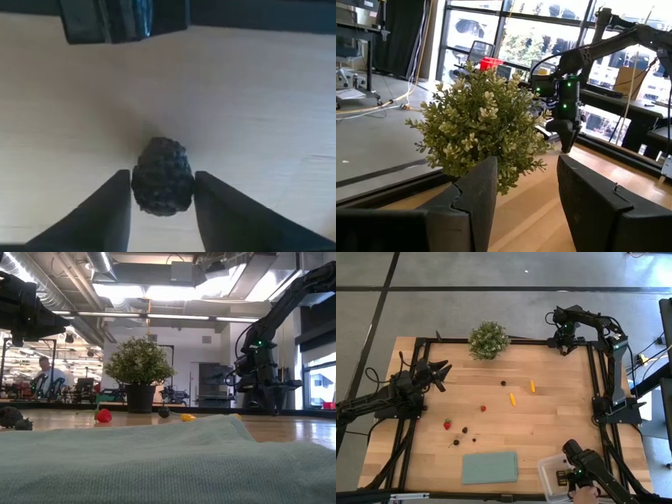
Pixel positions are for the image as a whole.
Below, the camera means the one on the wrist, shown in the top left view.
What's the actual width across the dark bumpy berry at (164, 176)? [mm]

22 mm

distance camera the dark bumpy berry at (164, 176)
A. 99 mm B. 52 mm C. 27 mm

A

